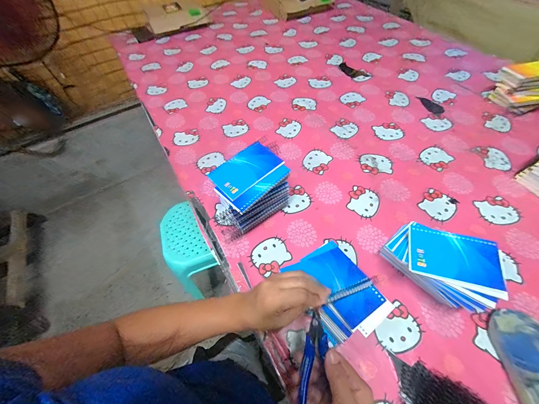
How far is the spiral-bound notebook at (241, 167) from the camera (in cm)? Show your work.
Edge pixels: (218, 189), (270, 150)
Physical size ~ 12.8 cm
Size in the image = sqrt((270 - 218)**2 + (189 - 150)**2) = 65 px
Focal length ~ 230 px
Depth = focal length * physical size / size in the image = 230 * 12.8 / 65 = 45.3 cm
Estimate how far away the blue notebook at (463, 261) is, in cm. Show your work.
Edge pixels: (409, 224), (507, 299)
Physical size ~ 20.0 cm
Size in the image = sqrt((507 - 409)**2 + (299 - 224)**2) = 123 px
Depth = focal length * physical size / size in the image = 230 * 20.0 / 123 = 37.4 cm
